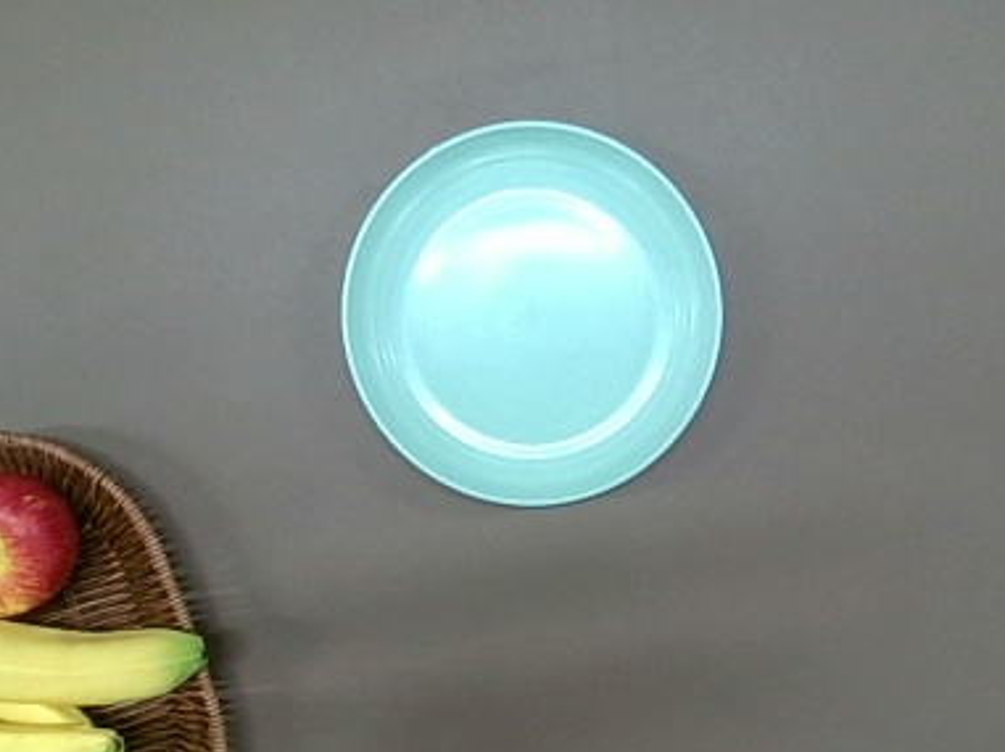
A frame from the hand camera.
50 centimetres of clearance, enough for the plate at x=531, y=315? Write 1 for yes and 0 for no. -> 1
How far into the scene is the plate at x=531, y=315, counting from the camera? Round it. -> about 55 centimetres
